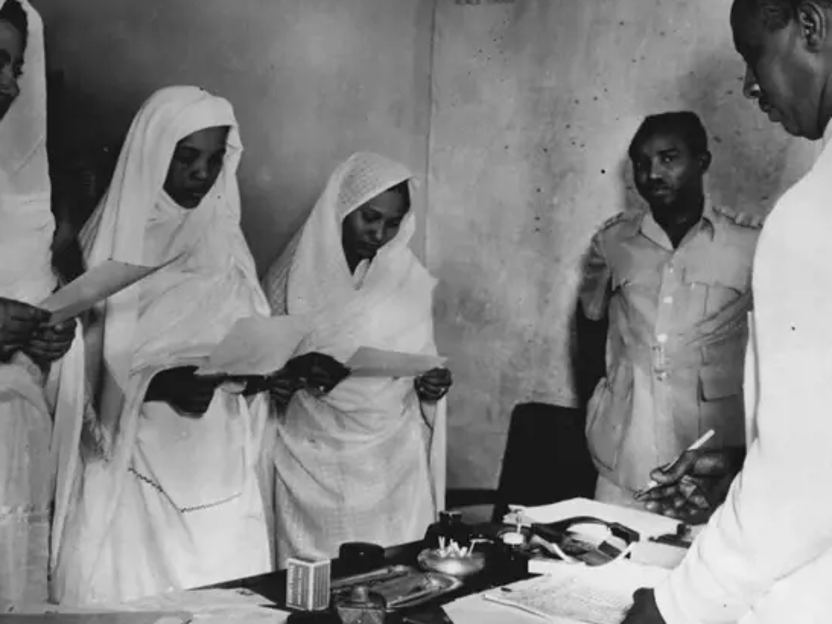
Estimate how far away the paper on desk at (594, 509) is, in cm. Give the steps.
Endpoints: (511, 505), (676, 528)
Actual size ≈ 36.1 cm
Size in pixels = √((676 - 511)² + (528 - 505)²) = 167 px
Focal length ≈ 1050 px
Distance = focal length · actual size / size in pixels = 1050 · 36.1 / 167 = 227.0 cm
